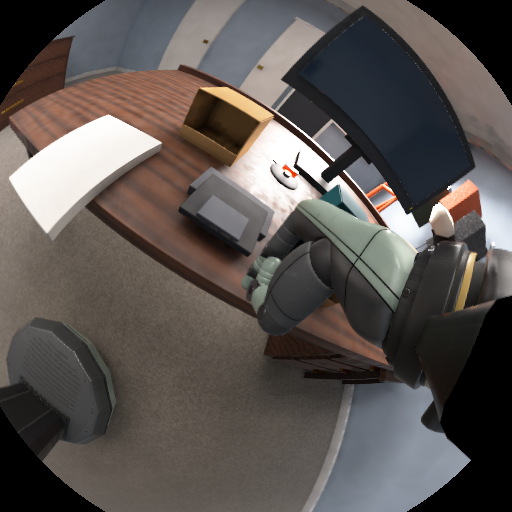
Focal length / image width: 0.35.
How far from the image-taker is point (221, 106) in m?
0.41

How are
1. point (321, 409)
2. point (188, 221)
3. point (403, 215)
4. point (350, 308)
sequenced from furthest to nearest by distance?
point (403, 215) → point (321, 409) → point (188, 221) → point (350, 308)

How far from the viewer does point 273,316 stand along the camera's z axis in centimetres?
10.9

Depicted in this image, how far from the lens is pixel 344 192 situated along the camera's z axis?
0.50 meters

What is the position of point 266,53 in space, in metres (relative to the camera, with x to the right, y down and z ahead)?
(0.152, -2.923, 1.370)

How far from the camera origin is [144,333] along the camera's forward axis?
2.423 ft

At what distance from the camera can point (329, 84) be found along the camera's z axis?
15.49 inches

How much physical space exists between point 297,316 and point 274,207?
0.39 m

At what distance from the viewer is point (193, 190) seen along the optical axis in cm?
30.8

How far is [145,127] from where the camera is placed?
32.8cm

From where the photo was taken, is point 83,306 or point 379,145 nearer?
point 379,145

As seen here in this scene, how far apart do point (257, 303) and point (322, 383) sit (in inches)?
62.35

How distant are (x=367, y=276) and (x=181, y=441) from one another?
3.885ft

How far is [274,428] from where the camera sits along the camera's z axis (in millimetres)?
811

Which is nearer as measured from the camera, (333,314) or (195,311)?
(333,314)

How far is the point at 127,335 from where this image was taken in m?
0.68

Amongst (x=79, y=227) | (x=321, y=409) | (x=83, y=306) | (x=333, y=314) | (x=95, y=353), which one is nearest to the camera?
(x=333, y=314)

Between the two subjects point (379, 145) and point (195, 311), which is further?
point (195, 311)

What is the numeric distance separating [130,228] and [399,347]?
0.32 meters

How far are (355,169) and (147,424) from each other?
3.90 m

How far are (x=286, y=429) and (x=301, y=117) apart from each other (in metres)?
3.63

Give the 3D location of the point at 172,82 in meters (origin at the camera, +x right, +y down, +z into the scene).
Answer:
(-0.435, -0.903, 0.541)

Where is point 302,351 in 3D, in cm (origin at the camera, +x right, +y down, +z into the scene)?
(23.8, 48.8, 80.4)
